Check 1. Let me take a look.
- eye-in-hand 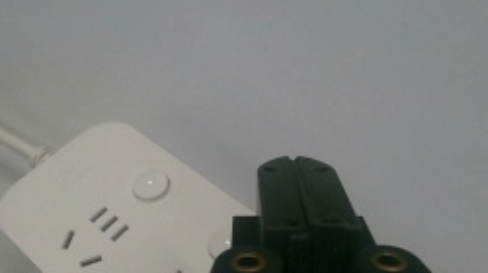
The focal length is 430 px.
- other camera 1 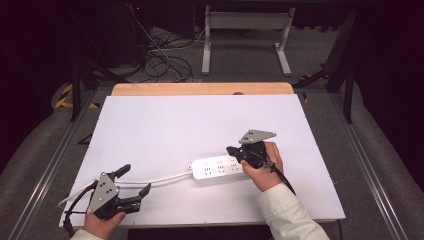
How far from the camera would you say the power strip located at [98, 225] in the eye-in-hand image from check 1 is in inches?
6.4 inches
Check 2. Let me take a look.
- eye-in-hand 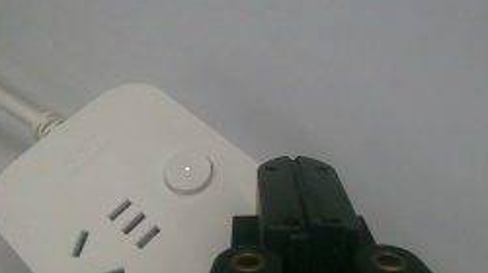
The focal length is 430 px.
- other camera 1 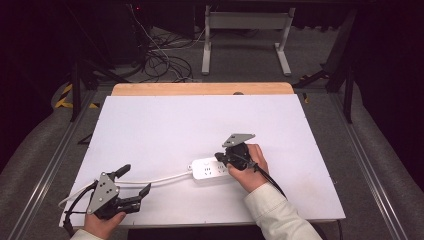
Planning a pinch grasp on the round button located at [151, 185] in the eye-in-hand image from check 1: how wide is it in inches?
0.6 inches
